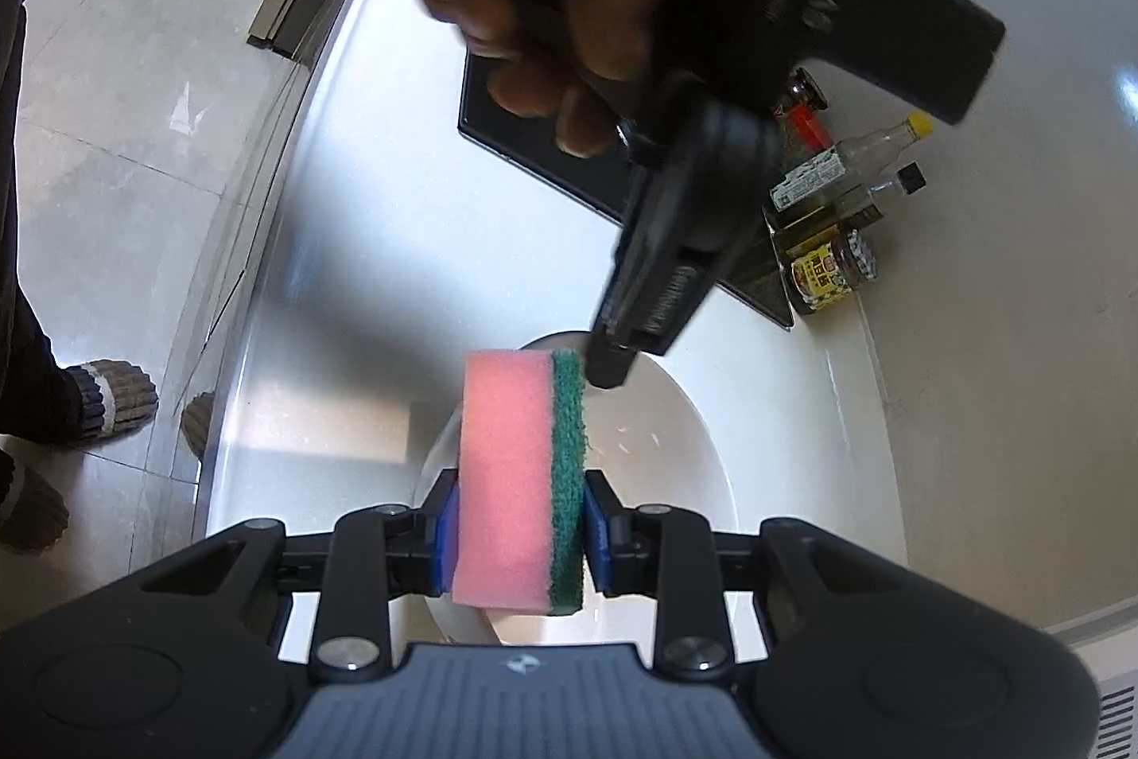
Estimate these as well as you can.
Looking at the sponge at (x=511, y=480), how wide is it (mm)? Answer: approximately 29 mm
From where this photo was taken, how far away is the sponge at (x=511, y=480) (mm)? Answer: approximately 130 mm
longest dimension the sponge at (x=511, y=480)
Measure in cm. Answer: approximately 6.1 cm
